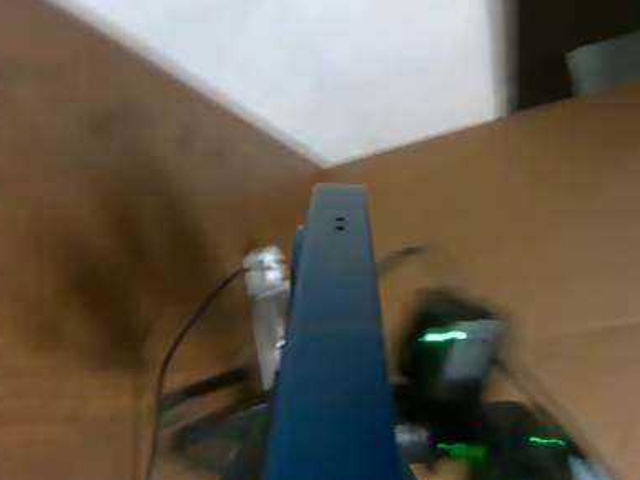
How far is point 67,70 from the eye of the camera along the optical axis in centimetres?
46.7

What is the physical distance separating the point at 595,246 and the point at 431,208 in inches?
11.58

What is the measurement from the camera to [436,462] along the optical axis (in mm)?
369

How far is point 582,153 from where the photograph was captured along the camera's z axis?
939 millimetres

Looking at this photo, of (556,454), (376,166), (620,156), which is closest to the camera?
(556,454)

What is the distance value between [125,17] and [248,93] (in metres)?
0.23

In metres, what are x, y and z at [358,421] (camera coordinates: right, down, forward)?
(0.005, 0.023, 0.067)

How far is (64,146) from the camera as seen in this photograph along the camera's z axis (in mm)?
443

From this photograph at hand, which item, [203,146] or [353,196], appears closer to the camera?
[353,196]

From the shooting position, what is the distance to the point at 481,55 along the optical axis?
2.434 feet

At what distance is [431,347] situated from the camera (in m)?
0.36

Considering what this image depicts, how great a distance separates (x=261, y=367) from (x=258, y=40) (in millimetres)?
390

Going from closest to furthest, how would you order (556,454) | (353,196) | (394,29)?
(353,196) → (556,454) → (394,29)

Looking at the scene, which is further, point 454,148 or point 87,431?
point 454,148

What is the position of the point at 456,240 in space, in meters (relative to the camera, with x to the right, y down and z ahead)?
(0.255, 0.000, 1.008)

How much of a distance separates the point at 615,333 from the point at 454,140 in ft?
1.45

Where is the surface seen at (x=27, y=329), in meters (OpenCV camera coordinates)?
(-0.202, 0.062, 0.373)

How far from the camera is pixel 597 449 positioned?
2.889ft

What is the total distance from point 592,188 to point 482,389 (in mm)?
696

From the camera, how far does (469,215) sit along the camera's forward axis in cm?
100.5

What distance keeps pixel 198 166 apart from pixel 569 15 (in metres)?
0.55

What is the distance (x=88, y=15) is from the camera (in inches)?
19.71
